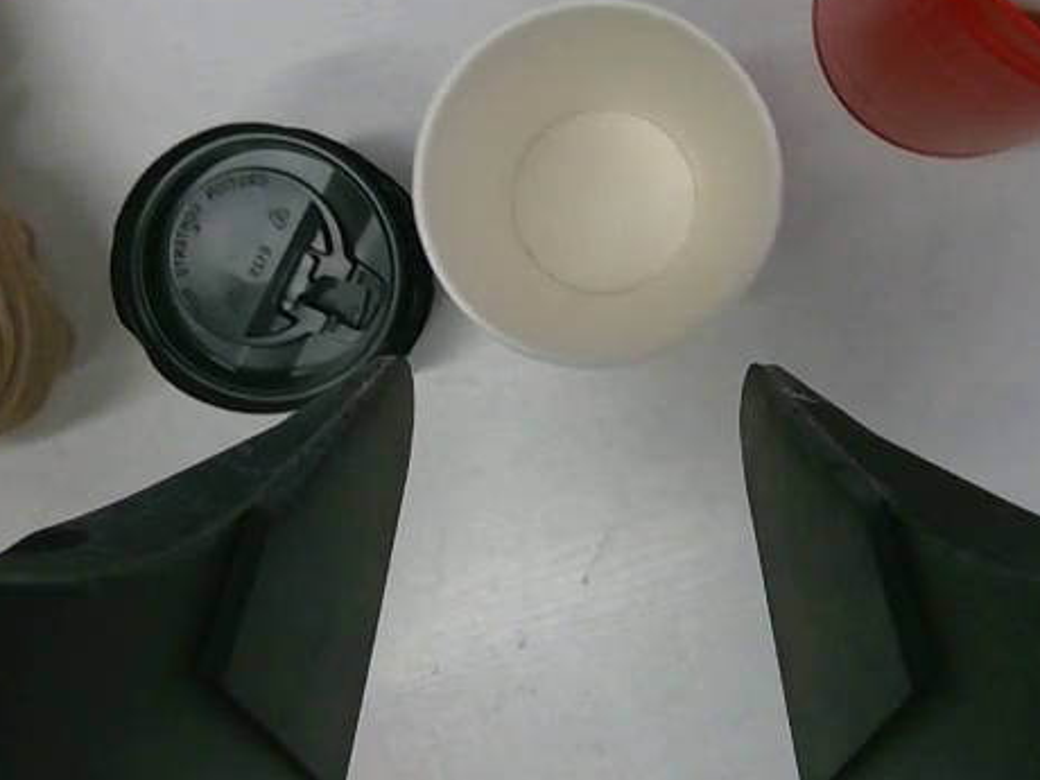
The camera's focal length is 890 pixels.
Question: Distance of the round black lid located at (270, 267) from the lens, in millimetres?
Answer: The round black lid located at (270, 267) appears at a camera distance of 292 millimetres.

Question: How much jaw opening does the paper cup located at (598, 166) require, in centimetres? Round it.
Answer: Measured across, the paper cup located at (598, 166) comes to 9 centimetres.

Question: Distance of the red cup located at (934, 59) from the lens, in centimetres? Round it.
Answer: In camera coordinates, the red cup located at (934, 59) has a depth of 23 centimetres.

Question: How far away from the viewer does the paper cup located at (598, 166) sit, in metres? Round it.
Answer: In camera coordinates, the paper cup located at (598, 166) has a depth of 0.30 metres.

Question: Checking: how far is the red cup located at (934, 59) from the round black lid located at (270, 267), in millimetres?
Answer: Taking depth into account, the red cup located at (934, 59) and the round black lid located at (270, 267) are 211 millimetres apart.

